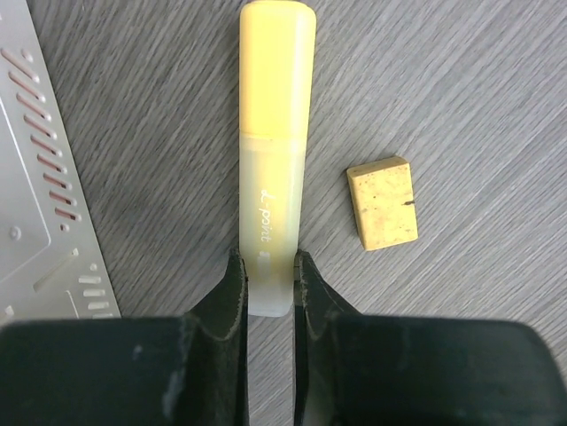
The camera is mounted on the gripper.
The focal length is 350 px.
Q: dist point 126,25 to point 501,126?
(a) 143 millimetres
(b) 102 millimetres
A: (a) 143 millimetres
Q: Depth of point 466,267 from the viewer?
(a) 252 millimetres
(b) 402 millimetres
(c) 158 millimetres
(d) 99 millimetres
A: (c) 158 millimetres
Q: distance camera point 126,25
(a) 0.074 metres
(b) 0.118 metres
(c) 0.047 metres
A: (b) 0.118 metres
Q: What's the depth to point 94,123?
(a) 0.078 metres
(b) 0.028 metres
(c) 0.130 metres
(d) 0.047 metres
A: (c) 0.130 metres
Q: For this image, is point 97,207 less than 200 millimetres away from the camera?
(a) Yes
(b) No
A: (a) Yes
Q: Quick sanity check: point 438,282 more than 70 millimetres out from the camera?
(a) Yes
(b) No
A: (a) Yes
